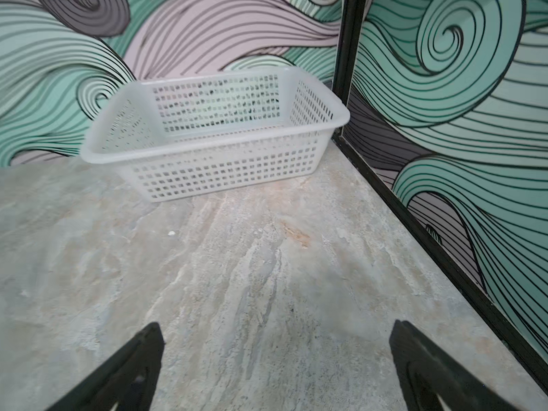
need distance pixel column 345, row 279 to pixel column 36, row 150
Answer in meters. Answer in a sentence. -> The actual distance between pixel column 345, row 279 and pixel column 36, row 150 is close to 0.62 m.
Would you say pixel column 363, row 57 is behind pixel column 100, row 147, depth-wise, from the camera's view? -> Yes
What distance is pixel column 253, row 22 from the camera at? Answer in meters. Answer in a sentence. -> Pixel column 253, row 22 lies at roughly 0.43 m from the camera.
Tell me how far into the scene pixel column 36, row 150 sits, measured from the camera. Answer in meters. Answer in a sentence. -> In this image, the depth of pixel column 36, row 150 is roughly 0.46 m.
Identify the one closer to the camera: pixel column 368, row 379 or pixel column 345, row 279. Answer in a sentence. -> Depth-wise, of pixel column 368, row 379 and pixel column 345, row 279, the nearer is pixel column 368, row 379.
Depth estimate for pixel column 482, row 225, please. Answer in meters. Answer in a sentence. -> The z-distance from the camera to pixel column 482, row 225 is 0.29 m.
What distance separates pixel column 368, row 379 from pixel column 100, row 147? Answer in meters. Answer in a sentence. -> Pixel column 100, row 147 lies at a distance from pixel column 368, row 379 of about 0.38 m.
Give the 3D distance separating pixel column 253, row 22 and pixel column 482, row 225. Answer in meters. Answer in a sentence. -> The distance separating pixel column 253, row 22 and pixel column 482, row 225 is roughly 0.48 m.
